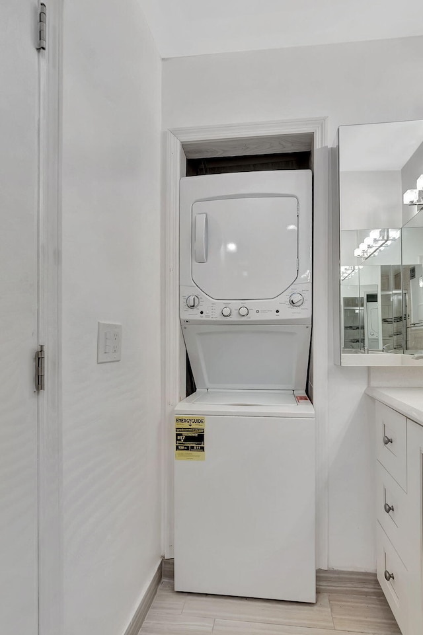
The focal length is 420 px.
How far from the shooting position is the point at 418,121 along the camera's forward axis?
179 centimetres

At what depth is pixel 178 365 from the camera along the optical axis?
6.62ft

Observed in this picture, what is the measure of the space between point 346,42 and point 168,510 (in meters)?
2.31

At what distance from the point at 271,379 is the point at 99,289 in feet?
3.75

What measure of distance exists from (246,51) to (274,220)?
0.81m

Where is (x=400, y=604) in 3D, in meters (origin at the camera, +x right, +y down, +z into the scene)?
(0.66, 0.99, 1.45)

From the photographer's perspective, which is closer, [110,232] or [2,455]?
[2,455]

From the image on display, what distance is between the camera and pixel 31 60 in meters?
0.94

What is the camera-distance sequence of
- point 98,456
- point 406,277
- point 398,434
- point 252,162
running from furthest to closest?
1. point 252,162
2. point 406,277
3. point 398,434
4. point 98,456

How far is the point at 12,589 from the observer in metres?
0.86

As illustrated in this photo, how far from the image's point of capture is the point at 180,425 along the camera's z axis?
1.81 m

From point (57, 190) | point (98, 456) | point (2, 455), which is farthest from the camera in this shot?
point (98, 456)

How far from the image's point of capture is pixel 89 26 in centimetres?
122

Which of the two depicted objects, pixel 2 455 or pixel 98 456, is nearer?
pixel 2 455

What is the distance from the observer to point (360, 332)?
1817 millimetres

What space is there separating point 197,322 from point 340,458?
2.97ft

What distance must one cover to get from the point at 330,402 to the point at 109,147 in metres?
1.39

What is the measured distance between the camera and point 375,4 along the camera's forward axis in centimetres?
168

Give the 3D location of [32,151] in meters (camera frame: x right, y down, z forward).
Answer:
(-0.40, -0.37, 0.94)

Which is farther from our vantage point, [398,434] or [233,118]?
[233,118]

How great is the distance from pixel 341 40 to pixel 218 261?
1.14 meters

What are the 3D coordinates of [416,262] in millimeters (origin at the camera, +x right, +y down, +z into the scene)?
(873, -233, 1777)

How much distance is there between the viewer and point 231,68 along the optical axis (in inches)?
78.4
